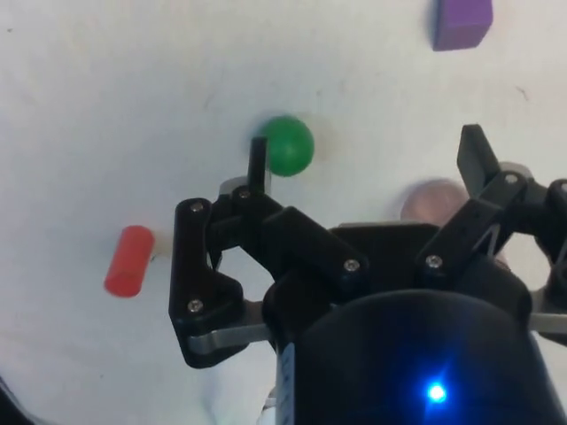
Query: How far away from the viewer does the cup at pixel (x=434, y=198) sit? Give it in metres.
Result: 0.438 metres
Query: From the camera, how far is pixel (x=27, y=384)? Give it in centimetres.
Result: 65.4 centimetres
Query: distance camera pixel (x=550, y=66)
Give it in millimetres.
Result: 376 millimetres
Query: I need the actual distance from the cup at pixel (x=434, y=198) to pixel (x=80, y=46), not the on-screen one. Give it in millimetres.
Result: 288 millimetres
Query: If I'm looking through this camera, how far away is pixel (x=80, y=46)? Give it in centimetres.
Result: 37.1 centimetres
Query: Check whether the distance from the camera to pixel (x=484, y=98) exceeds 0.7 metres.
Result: nope
